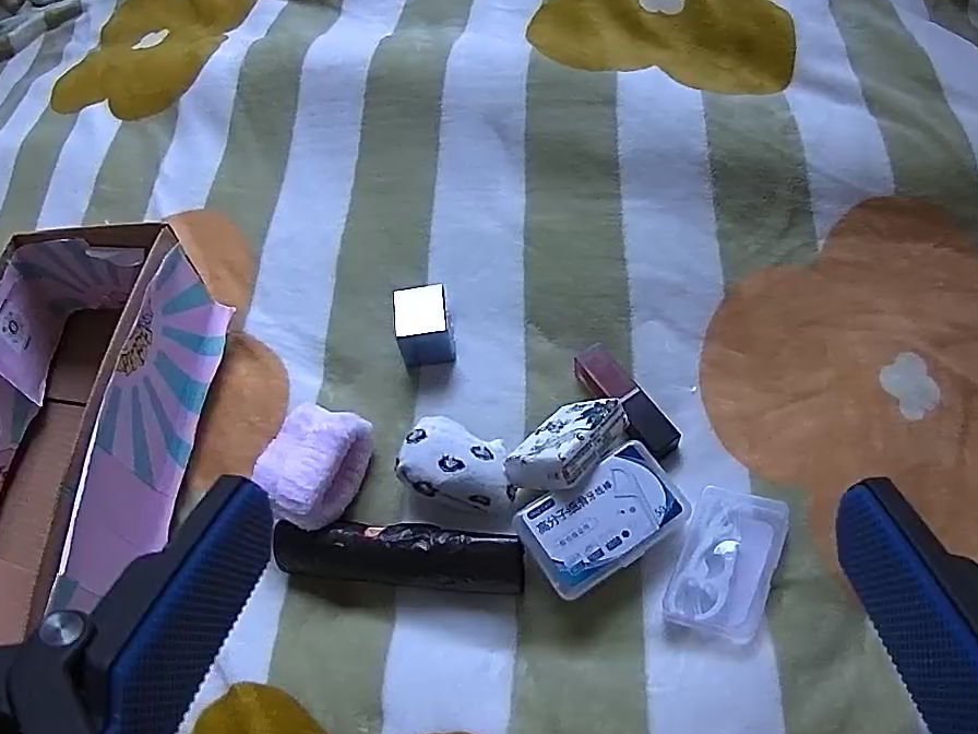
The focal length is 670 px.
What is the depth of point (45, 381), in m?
0.40
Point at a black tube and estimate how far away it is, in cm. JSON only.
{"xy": [401, 554], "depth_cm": 33.1}
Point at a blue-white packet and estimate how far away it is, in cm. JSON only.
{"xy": [600, 521], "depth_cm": 33.0}
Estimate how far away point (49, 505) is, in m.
0.35
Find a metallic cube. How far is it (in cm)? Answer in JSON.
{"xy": [422, 324], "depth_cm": 39.8}
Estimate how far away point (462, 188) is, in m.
0.48
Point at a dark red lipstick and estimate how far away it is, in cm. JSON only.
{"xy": [628, 395], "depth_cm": 38.4}
